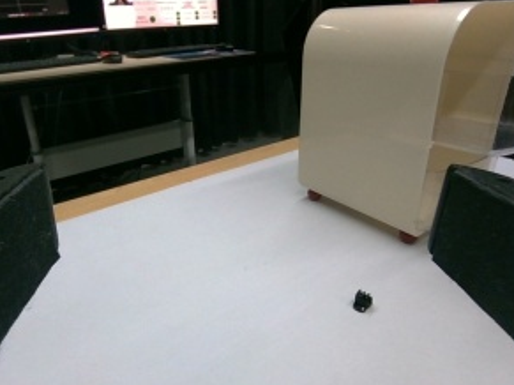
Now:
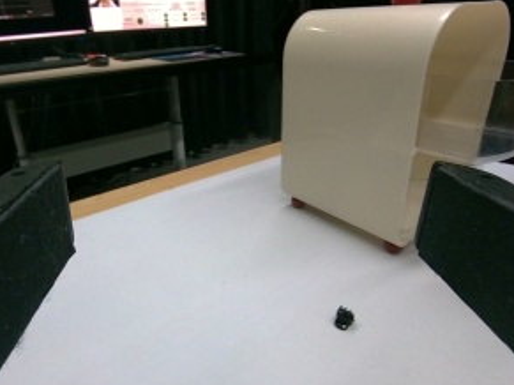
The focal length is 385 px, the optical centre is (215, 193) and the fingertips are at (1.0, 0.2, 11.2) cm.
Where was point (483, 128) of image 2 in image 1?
[498, 122]
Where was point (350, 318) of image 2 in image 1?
[368, 301]
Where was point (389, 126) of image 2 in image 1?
[406, 121]
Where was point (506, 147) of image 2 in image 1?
out of view
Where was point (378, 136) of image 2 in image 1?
[396, 131]
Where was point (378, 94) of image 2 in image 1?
[396, 90]
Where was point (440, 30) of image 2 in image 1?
[458, 28]
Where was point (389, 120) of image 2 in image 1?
[406, 116]
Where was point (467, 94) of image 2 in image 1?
[483, 89]
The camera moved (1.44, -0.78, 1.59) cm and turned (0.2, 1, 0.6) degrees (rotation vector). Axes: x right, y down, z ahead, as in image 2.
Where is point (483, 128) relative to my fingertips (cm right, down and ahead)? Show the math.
Match in image 1: (498, 122)
Lens distortion: small
With the camera's turn undone = (498, 122) rotated by (-0.2, -1, -0.6) degrees = (487, 121)
Parallax in y = 121 - 128 = -7 px, too small to triangulate
Depth ≈ 26.0 cm
Right of the camera ≈ 18.3 cm
Down from the camera ≈ -4.5 cm
From the fingertips = (right, down, depth) - fingertips = (18.3, -4.5, 26.0) - (1.0, 0.2, 11.2) = (17.3, -4.7, 14.8) cm
Between the fingers? no
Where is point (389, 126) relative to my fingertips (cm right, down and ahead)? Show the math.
Match in image 1: (406, 121)
Lens distortion: small
With the camera's turn undone = (406, 121) rotated by (-0.2, -1, -0.6) degrees = (397, 121)
Parallax in x = 397 - 389 = 8 px, too small to triangulate
Depth ≈ 31.6 cm
Right of the camera = (x - centre x) · depth / focal length = (389 - 215) · 31.6 / 385 = 14.3 cm
Down from the camera = (y - centre y) · depth / focal length = (126 - 193) · 31.6 / 385 = -5.5 cm
From the fingertips = (right, down, depth) - fingertips = (14.3, -5.5, 31.6) - (1.0, 0.2, 11.2) = (13.3, -5.7, 20.4) cm
Between the fingers? no
